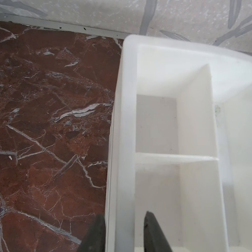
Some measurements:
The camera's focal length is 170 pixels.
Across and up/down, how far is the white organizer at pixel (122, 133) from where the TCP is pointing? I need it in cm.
left 0.1 cm, up 4.5 cm
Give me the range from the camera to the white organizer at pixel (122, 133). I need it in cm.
8.9 cm
